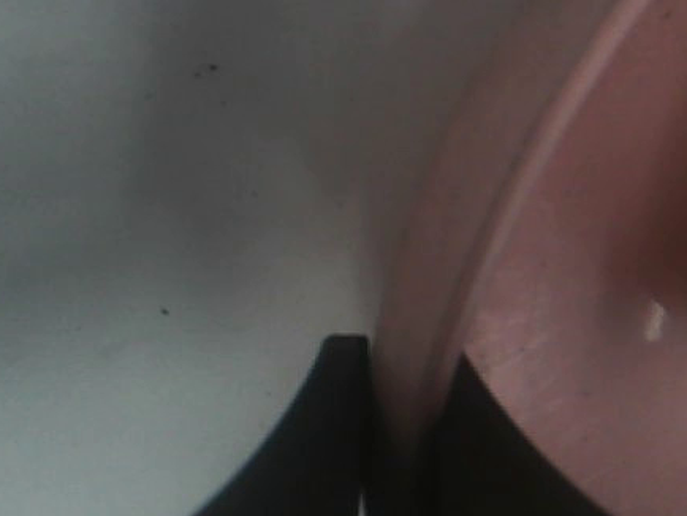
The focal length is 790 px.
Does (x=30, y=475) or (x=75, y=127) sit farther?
(x=30, y=475)

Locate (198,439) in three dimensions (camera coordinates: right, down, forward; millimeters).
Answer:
(-29, 37, 169)

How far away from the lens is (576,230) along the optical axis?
0.128 m

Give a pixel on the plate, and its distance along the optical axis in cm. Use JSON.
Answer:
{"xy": [591, 312], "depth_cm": 13.7}

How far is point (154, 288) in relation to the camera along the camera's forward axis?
0.499 ft

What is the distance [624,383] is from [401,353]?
66mm

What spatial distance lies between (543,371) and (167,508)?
0.085m

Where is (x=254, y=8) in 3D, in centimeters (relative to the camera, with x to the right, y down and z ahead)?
(-1.6, -4.5, 14.0)

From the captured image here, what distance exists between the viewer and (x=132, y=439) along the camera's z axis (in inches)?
6.38

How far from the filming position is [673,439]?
156 mm

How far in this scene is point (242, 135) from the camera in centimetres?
14.8

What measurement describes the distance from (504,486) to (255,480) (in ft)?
0.079

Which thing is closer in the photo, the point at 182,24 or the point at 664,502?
the point at 182,24

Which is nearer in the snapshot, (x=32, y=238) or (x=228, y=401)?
(x=32, y=238)

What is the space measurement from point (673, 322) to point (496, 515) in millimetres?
88

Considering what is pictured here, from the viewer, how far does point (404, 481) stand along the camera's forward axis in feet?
0.324

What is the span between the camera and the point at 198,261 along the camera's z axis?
154 mm

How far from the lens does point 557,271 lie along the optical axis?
129 mm
